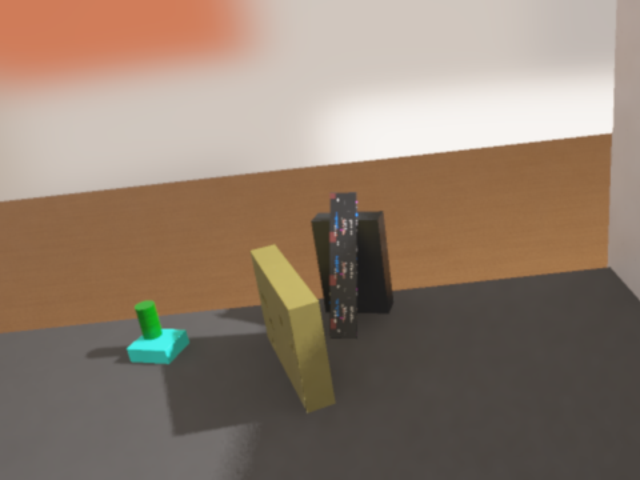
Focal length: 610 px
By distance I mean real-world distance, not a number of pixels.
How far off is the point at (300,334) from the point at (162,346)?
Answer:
about 29.9 centimetres
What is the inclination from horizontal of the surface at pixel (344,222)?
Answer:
about 65 deg
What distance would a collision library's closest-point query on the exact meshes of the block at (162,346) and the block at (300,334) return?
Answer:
about 12.5 centimetres
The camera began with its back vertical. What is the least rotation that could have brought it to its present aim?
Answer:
about 21 deg
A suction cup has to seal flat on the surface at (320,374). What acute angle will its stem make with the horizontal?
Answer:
about 0 deg
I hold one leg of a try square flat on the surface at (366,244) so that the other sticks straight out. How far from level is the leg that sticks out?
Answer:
about 0 deg
